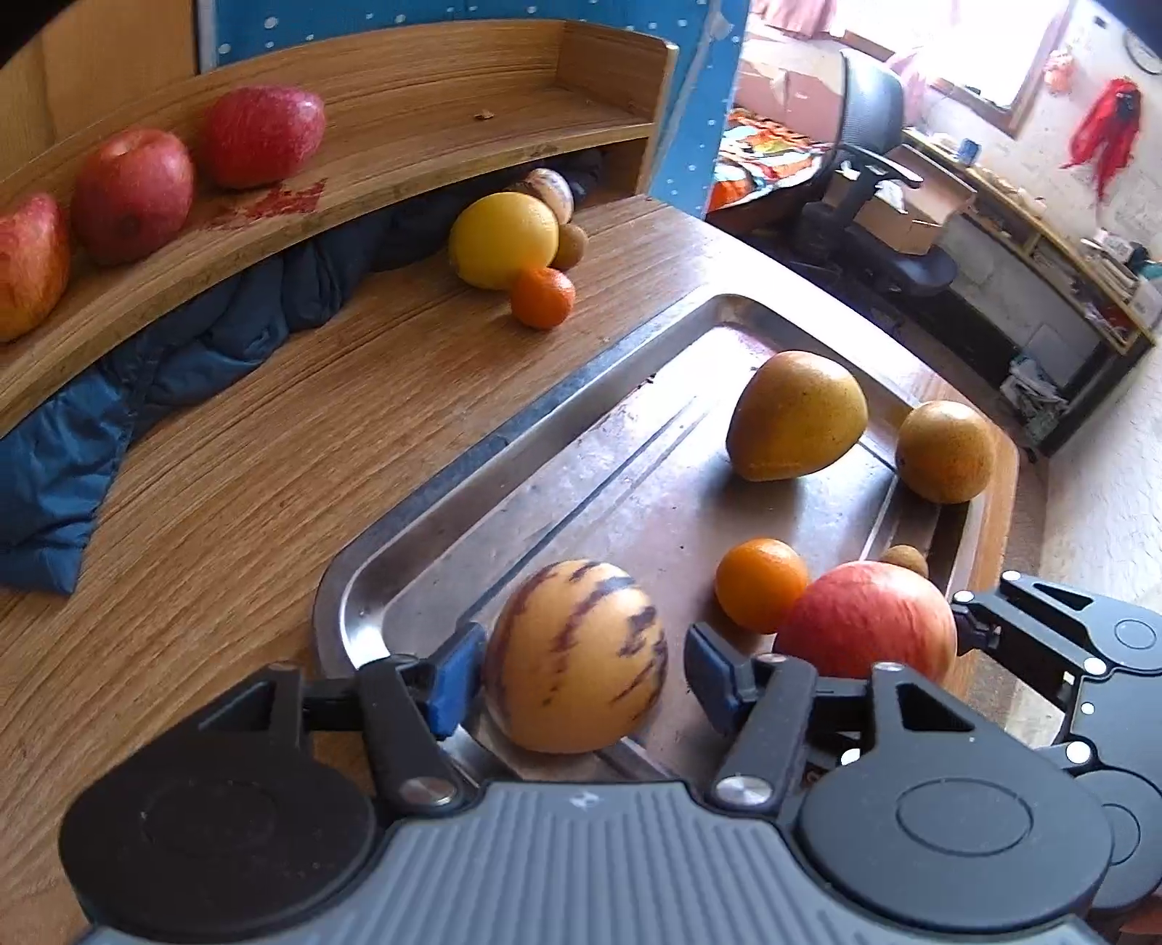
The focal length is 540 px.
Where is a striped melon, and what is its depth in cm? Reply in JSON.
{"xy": [577, 656], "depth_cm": 11.8}
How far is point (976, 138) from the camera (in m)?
1.283
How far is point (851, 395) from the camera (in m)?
0.214
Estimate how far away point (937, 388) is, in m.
0.312
